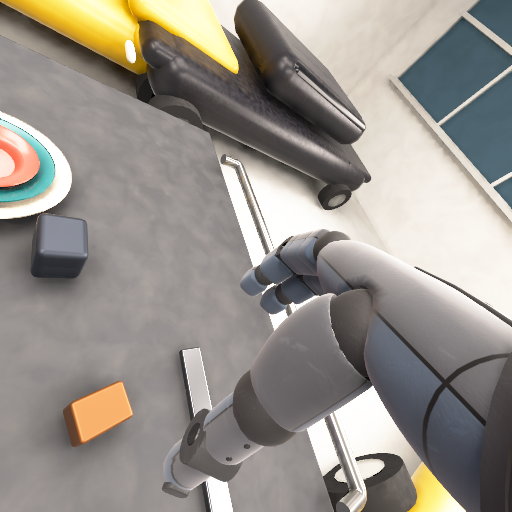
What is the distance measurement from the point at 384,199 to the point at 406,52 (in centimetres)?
261.1

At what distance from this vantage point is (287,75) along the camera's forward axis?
7.380 feet

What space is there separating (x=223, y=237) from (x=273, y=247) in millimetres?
114

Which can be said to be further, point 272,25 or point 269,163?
point 269,163

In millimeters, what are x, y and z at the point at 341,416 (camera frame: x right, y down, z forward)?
(613, 1150, 1942)

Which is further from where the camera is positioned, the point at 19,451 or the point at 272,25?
the point at 272,25

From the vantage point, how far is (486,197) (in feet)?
12.52

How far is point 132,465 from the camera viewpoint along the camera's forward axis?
0.961 ft

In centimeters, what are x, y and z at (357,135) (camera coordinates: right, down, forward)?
(115.8, -137.5, 309.1)

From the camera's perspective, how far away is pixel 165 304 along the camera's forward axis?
415 millimetres

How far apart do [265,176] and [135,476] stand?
3.12 metres

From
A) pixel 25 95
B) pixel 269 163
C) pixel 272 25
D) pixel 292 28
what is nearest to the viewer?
pixel 25 95

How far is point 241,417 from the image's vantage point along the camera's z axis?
80 millimetres

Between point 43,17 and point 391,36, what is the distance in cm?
546.0

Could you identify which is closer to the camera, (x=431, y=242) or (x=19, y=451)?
(x=19, y=451)

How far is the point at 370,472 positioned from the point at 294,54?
295.0cm

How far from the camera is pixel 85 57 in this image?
86.27 inches

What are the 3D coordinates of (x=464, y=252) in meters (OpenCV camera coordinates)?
(3.036, -0.051, 3.945)

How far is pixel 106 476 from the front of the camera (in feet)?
0.90

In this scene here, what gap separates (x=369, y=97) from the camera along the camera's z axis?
5223 millimetres

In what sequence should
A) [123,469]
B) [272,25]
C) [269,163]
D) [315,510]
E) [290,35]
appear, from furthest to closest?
[269,163] → [290,35] → [272,25] → [315,510] → [123,469]

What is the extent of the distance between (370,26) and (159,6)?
4357mm

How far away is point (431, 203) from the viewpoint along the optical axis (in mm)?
4306
